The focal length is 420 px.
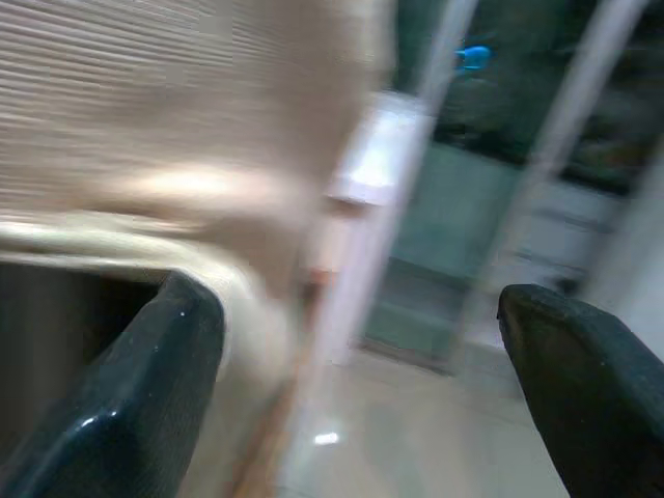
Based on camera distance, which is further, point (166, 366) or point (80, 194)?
point (80, 194)

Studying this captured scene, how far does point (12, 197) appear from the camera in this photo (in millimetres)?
90

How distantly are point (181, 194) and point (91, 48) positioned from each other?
3.9cm

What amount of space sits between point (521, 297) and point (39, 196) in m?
0.11

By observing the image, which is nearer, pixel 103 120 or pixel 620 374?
pixel 620 374

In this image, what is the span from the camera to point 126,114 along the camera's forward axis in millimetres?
98

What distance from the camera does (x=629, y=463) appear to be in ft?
0.20

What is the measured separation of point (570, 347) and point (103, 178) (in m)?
0.11

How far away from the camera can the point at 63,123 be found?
0.09m

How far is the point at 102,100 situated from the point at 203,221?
3.9 centimetres

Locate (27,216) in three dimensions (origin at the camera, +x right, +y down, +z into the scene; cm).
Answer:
(-6.6, -0.7, 9.0)

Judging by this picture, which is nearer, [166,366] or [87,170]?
[166,366]

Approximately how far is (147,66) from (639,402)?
111 millimetres

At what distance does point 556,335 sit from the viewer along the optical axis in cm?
7.8

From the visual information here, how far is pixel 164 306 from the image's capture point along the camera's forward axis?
0.07 meters

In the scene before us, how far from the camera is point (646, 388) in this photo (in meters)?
0.06

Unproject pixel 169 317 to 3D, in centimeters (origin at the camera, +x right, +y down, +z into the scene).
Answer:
(-2.9, 1.2, 7.3)

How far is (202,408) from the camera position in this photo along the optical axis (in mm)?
83

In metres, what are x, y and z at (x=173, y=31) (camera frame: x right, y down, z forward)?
(-0.036, -0.049, 0.094)

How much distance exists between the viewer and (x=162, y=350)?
0.217ft

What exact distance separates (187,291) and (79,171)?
4.2 cm
